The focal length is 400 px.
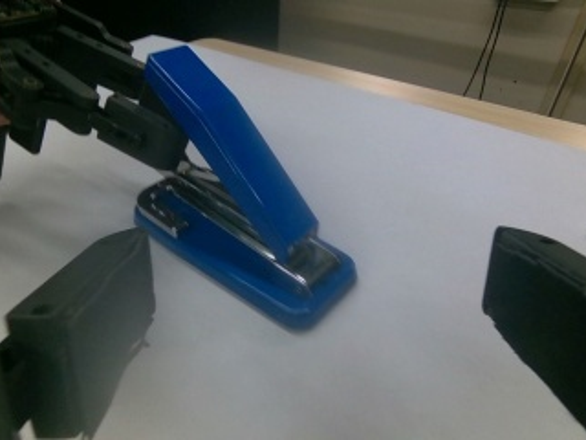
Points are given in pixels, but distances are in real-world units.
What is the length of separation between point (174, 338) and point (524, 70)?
1.440 m

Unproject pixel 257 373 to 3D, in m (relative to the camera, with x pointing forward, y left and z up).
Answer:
(0.163, 0.015, -0.063)

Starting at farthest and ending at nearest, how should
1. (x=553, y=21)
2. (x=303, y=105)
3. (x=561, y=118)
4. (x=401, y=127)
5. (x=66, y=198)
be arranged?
(x=561, y=118) → (x=553, y=21) → (x=303, y=105) → (x=401, y=127) → (x=66, y=198)

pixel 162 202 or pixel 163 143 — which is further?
pixel 162 202

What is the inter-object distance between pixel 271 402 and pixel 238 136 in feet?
0.374

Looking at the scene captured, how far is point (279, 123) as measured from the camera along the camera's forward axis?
0.341 meters

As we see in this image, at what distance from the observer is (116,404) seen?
0.499 ft

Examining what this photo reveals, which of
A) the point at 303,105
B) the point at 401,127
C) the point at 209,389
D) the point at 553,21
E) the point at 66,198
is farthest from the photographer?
the point at 553,21

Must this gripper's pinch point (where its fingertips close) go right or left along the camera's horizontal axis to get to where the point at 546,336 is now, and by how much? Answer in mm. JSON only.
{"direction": "right", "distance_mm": 42}

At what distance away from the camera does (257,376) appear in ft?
0.531

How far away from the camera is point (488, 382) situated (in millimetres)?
161

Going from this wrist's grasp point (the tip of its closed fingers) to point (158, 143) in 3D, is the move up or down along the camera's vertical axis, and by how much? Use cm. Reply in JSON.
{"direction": "up", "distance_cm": 4.2}

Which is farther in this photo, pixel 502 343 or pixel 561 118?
pixel 561 118

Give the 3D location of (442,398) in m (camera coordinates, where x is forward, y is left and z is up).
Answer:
(0.155, -0.058, -0.069)

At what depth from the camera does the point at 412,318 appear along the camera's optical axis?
0.186 metres

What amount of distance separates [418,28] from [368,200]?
4.306 ft

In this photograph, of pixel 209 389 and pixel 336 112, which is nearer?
pixel 209 389

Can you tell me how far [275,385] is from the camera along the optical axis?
0.159 meters

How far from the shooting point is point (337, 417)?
15.0 centimetres

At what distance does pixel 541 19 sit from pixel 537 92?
0.218m

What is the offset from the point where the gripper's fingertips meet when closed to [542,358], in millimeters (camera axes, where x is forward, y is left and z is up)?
(-35, -42, -20)

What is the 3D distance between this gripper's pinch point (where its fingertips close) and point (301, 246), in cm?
8.2

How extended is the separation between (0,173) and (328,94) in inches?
10.97

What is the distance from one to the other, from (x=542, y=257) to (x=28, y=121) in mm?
196

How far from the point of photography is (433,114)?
0.354 m

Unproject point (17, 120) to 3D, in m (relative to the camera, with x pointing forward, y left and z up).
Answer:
(0.167, 0.119, 0.043)

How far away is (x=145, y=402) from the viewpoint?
6.03 inches
